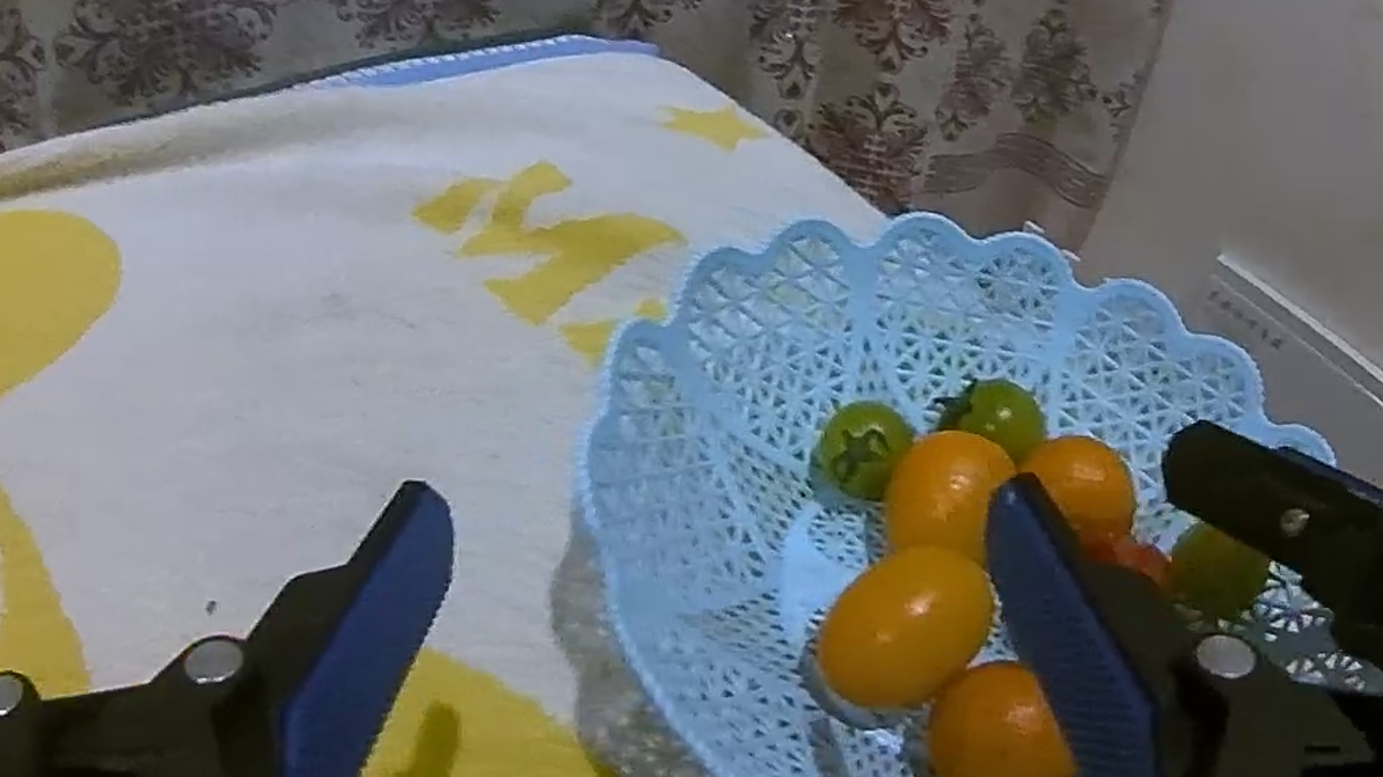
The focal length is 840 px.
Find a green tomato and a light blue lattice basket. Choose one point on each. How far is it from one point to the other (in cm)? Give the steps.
Green tomato: pixel (859, 446), depth ~ 22.3 cm
Light blue lattice basket: pixel (724, 555), depth ~ 20.2 cm
Offset in the image plane ~ 4.4 cm
Depth offset = 22.3 - 20.2 = 2.1 cm
Straight-line distance = sqrt(offset in the image plane**2 + depth offset**2) = sqrt(4.4**2 + 2.1**2) = 4.9 cm
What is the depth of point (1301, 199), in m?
0.76
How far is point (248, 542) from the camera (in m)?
0.20
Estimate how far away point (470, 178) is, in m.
0.33
